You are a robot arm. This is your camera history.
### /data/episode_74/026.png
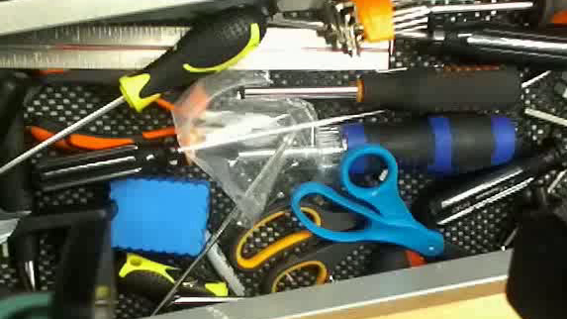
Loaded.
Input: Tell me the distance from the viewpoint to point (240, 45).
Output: 46.5 cm
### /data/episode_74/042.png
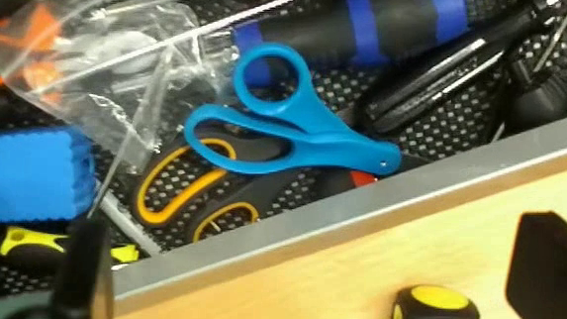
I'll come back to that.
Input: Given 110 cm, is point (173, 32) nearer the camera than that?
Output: Yes
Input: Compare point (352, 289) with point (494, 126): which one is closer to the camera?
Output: Point (352, 289)
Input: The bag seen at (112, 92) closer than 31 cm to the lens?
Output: No
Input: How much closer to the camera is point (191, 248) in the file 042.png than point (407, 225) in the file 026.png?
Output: 12.9 cm
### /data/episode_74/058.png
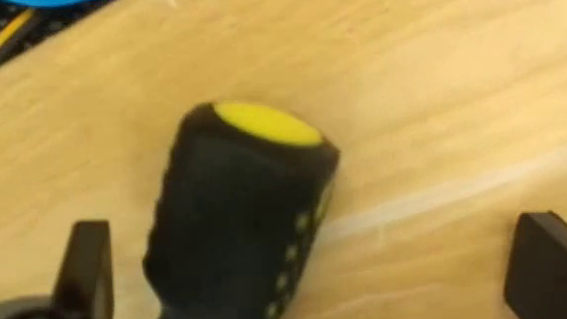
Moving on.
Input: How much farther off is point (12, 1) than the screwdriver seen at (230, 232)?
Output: 9.0 cm
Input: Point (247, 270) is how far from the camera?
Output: 12.4 cm
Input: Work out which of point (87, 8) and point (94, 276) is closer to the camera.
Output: Point (94, 276)
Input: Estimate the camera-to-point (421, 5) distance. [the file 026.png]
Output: 53.8 cm
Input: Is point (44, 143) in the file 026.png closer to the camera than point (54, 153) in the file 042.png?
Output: No
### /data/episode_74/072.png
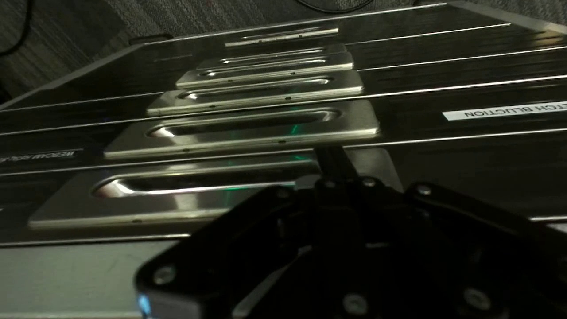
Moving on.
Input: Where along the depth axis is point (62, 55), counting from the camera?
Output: 102.6 cm
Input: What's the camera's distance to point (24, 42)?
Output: 101.5 cm
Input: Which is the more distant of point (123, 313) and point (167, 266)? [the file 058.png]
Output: Point (123, 313)
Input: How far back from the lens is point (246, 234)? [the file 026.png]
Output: 52.2 cm
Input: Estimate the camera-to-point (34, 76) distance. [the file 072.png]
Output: 106.9 cm
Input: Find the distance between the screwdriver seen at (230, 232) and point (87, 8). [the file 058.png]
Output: 11.8 cm
